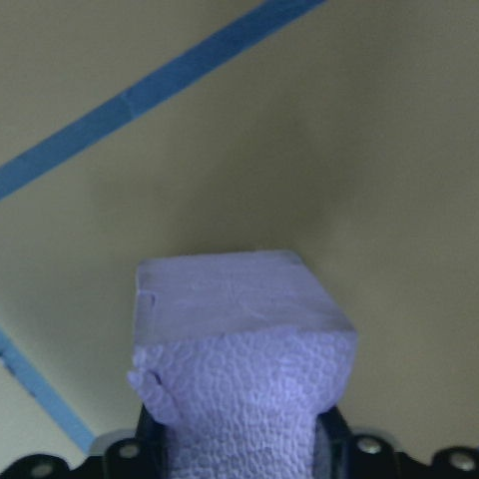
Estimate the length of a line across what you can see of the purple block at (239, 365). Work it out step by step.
True size: about 5.6 cm
Edges: (135, 365), (351, 365)
Size in pixels = 351 - 135 = 216 px
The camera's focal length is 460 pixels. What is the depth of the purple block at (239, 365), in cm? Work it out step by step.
Depth = focal length * true size / size in pixels = 460 * 5.6 / 216 = 11.9 cm
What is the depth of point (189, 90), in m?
0.16
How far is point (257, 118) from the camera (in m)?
0.17
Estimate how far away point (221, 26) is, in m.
0.16
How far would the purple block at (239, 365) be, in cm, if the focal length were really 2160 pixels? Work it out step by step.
Depth = focal length * true size / size in pixels = 2160 * 5.6 / 216 = 56.0 cm
